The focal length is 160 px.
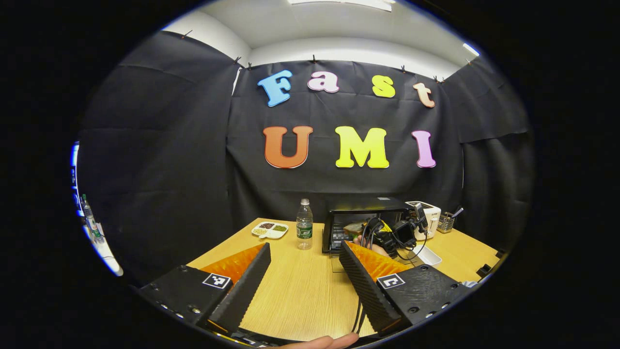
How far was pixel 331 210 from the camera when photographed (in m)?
0.452

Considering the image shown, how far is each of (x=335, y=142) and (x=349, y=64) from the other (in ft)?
2.605

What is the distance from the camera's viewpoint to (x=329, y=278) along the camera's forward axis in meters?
0.336

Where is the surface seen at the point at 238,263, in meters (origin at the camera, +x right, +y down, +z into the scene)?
(-0.054, 0.076, 0.094)

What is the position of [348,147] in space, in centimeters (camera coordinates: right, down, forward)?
(24.0, -20.6, 88.8)

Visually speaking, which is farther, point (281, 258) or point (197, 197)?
point (197, 197)

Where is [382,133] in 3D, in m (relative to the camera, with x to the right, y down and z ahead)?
(0.480, -0.322, 0.870)

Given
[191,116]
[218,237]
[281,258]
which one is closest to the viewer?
[281,258]

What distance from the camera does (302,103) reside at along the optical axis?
897mm

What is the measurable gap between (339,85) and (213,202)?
1187mm

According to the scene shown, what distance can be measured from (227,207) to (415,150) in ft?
4.203

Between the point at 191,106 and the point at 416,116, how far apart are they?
1451 mm

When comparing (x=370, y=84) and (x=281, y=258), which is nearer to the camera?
(x=281, y=258)

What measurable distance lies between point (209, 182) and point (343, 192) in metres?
0.775

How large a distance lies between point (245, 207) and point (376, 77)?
4.684 feet

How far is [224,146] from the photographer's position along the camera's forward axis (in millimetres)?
841

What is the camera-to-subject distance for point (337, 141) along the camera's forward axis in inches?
35.15

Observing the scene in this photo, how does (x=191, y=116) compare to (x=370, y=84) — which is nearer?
(x=191, y=116)

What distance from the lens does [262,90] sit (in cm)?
90.1

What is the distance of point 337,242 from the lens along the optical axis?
1.573ft

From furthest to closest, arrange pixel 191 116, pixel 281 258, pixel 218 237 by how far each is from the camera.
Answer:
pixel 218 237 → pixel 191 116 → pixel 281 258

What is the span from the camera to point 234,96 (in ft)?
2.883

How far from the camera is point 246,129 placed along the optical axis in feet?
2.934
